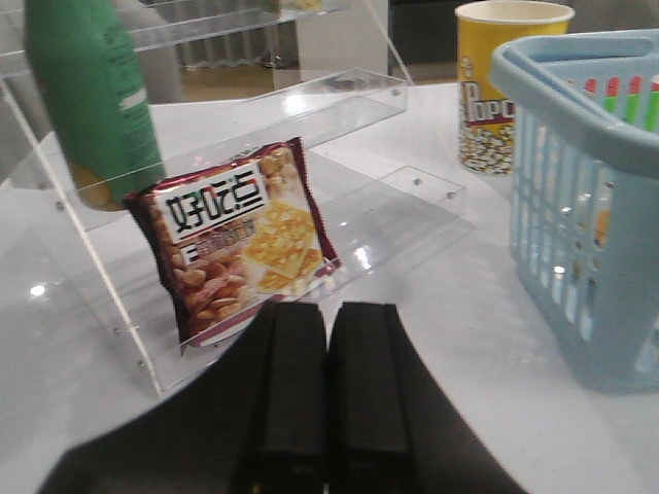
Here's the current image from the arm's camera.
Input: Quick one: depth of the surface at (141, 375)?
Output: I'd say 14.4 inches.
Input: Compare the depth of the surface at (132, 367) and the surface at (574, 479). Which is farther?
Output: The surface at (132, 367) is more distant.
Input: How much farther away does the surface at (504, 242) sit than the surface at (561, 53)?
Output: Around 3.7 inches deeper.
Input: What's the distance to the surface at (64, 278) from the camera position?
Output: It's about 18.5 inches away.
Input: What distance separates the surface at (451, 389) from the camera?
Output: Close to 13.6 inches.
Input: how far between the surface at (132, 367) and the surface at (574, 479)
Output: About 11.7 inches, straight-line.
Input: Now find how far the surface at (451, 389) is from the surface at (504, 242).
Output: That's roughly 7.7 inches.
